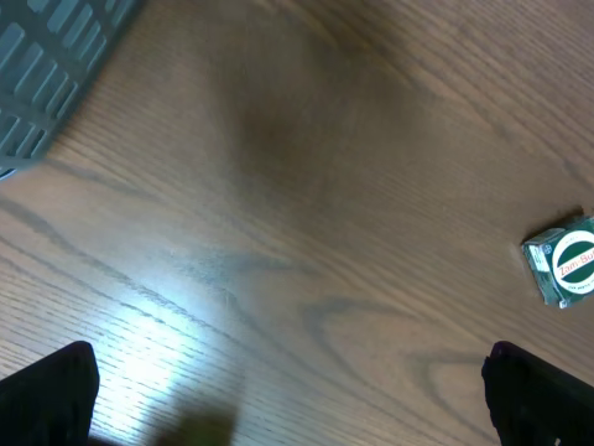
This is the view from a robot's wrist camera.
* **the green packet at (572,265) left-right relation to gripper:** Right
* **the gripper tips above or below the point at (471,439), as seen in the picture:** Above
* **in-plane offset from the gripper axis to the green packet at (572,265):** Right by 25.2 cm, down by 11.6 cm
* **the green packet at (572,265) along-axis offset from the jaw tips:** 23.0 cm
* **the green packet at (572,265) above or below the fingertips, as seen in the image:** Above
